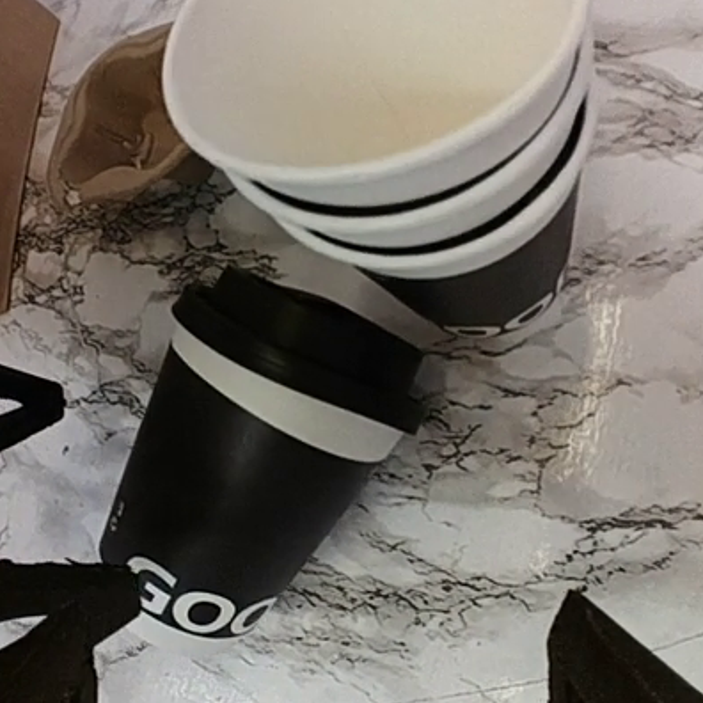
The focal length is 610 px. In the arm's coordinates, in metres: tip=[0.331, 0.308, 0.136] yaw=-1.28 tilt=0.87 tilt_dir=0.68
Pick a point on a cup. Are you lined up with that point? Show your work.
Cup: pixel (281, 400)
Where the gripper would land if lowered vertically: (462, 580)
Gap right in the picture ≈ -0.031 m
Gap up in the picture ≈ 0.054 m
Picture right, in the arm's axes = (cos(yaw), sin(yaw)) = (cos(-1.28), sin(-1.28)) = (0.287, -0.958)
Picture up, in the arm's axes = (-sin(yaw), cos(yaw)) = (0.958, 0.287)
Move = gap right * picture right + gap up * picture up = -0.031 * (0.287, -0.958) + 0.054 * (0.958, 0.287) = (0.043, 0.045) m
Target = tip + move = (0.331, 0.308) + (0.043, 0.045) = (0.374, 0.353) m
Distance to move = sqrt(0.043^2 + 0.045^2) = 0.062 m
Lined up (within 0.02 m)? 0.062 >= 0.02, so no
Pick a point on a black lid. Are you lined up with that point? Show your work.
Black lid: pixel (297, 338)
Where the gripper would land if lowered vertically: (462, 580)
Gap right in the picture ≈ -0.026 m
Gap up in the picture ≈ 0.071 m
Picture right, in the arm's axes = (cos(yaw), sin(yaw)) = (cos(-1.28), sin(-1.28)) = (0.287, -0.958)
Picture up, in the arm's axes = (-sin(yaw), cos(yaw)) = (0.958, 0.287)
Move = gap right * picture right + gap up * picture up = -0.026 * (0.287, -0.958) + 0.071 * (0.958, 0.287) = (0.061, 0.045) m
Target = tip + move = (0.331, 0.308) + (0.061, 0.045) = (0.392, 0.353) m
Distance to move = sqrt(0.061^2 + 0.045^2) = 0.076 m
Lined up (within 0.02 m)? 0.076 >= 0.02, so no
